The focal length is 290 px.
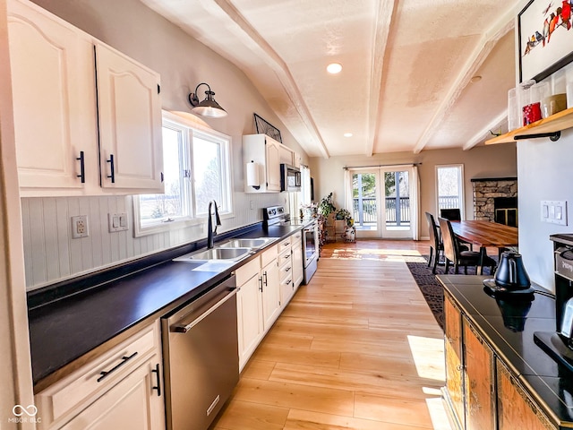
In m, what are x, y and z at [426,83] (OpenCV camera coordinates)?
(1.78, -1.67, 3.69)

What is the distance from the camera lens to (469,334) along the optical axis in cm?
126

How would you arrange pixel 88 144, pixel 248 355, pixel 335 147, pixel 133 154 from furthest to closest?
pixel 335 147 → pixel 248 355 → pixel 133 154 → pixel 88 144

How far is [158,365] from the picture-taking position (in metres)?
1.17

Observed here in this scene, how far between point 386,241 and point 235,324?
6494mm

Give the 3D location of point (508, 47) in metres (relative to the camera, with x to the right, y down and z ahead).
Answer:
(2.30, -1.75, 3.02)

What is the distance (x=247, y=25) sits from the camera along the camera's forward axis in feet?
7.70

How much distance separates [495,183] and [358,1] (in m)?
6.81

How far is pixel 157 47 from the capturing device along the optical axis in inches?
82.8

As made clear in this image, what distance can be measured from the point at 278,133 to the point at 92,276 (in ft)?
12.6

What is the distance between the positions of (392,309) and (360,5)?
2.86m

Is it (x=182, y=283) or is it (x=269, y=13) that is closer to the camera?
(x=182, y=283)

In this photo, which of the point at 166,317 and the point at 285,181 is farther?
the point at 285,181

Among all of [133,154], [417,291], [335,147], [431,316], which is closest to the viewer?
[133,154]

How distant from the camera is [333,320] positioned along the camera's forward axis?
9.73ft

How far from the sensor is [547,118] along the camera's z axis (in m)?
1.21

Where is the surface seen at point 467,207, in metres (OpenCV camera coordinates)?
(4.60, -0.19, 7.37)

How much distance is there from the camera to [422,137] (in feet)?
20.3

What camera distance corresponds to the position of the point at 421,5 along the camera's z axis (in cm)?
222

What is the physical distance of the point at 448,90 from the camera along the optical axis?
3.90m

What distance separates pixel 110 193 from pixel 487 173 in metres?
8.35

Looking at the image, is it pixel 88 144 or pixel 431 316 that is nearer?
pixel 88 144

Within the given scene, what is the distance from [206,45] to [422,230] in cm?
687
